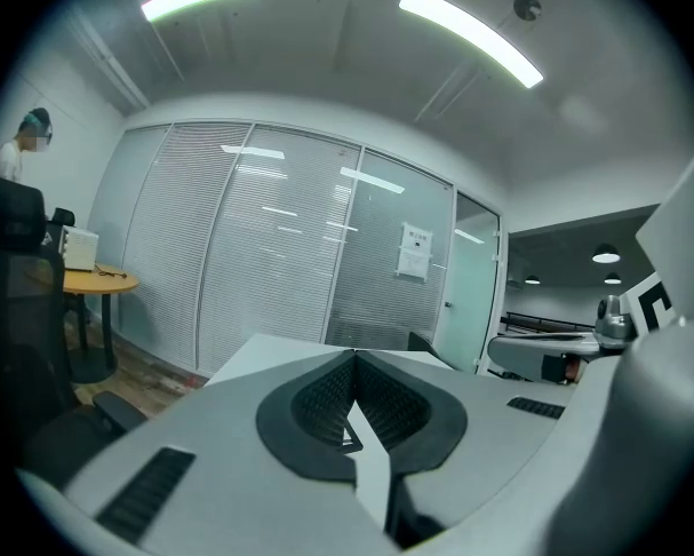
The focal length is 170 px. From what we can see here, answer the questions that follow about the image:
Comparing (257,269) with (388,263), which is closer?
(257,269)

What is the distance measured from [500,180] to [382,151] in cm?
212.3

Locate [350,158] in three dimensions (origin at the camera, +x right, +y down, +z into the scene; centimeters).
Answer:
(2.6, -119.5, 150.9)

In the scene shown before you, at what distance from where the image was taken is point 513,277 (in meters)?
2.396

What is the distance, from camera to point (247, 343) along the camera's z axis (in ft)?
2.337

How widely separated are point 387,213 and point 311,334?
4.383ft

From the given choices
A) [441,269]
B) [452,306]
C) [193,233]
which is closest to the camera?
[193,233]

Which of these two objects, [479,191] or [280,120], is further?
[479,191]

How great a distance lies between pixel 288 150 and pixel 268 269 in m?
1.160

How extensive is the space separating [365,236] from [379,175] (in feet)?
2.205

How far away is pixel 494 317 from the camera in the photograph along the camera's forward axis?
196.5 cm

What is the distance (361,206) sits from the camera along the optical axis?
1544 millimetres

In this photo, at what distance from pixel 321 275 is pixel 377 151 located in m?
1.416

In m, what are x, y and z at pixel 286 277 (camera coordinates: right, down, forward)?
(-0.513, -0.003, 1.424)

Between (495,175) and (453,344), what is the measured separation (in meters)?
2.675

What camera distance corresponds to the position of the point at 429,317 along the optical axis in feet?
5.635

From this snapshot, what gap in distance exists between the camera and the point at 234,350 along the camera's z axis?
1.343 m

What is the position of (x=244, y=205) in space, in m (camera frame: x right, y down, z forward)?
(-0.915, -0.632, 1.334)

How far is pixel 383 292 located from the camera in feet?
5.266

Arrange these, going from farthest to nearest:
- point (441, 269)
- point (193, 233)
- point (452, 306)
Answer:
point (452, 306) > point (441, 269) > point (193, 233)

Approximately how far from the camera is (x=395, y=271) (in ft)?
5.324

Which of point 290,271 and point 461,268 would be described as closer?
point 290,271

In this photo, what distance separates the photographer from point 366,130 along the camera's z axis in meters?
1.539
